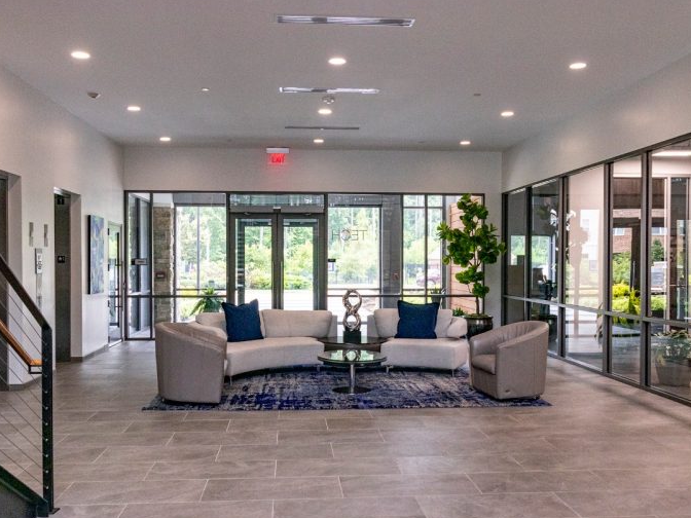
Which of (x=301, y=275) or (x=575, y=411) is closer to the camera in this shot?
(x=575, y=411)

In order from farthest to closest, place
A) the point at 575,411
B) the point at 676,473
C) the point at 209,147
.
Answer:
the point at 209,147 → the point at 575,411 → the point at 676,473

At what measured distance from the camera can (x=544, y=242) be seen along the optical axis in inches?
402

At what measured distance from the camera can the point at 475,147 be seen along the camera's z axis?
11.7 m

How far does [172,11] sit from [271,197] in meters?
6.66

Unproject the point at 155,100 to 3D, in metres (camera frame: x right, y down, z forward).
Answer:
(-2.32, -1.94, 8.28)

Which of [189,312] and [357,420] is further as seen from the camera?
[189,312]

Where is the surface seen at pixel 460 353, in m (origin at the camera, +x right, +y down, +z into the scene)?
(1.40, 1.15, 8.25)

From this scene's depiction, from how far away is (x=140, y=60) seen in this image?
261 inches

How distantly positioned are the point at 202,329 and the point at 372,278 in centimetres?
495

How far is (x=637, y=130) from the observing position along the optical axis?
7.41 metres

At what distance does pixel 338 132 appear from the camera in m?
10.3

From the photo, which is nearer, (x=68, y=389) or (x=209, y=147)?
(x=68, y=389)

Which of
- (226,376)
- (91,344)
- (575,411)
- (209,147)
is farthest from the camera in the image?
(209,147)

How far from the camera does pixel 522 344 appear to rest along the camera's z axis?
6.69m

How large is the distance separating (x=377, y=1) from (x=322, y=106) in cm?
354

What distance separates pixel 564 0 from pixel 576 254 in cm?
466

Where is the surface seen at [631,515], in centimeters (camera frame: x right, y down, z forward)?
(159, 142, 375)

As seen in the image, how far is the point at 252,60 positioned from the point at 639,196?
14.6ft

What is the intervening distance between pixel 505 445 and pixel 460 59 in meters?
3.67

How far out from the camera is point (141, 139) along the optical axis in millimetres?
10972

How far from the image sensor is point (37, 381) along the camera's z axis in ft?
24.6

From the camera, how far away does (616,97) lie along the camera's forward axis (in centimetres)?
790
